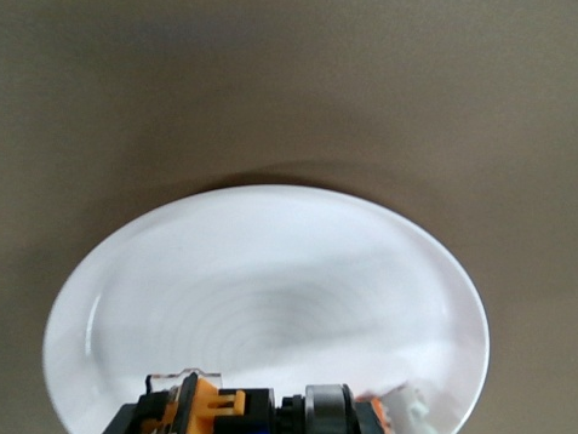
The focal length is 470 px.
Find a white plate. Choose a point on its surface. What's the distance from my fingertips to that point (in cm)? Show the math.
Where the fingertips would meet: pixel (246, 420), depth ≈ 16.4 cm
White plate: pixel (284, 289), depth ≈ 19.3 cm
Ahead = object depth − fingertip depth = 19.3 − 16.4 = 2.9 cm
Right of the fingertips ≈ 1.3 cm
Down from the fingertips ≈ -4.3 cm
Distance = √(ahead² + right² + down²) = √(2.9² + 1.3² + (-4.3)²) = 5.3 cm
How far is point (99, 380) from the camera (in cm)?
20.8
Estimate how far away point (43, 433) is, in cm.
23.4
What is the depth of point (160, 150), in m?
0.166
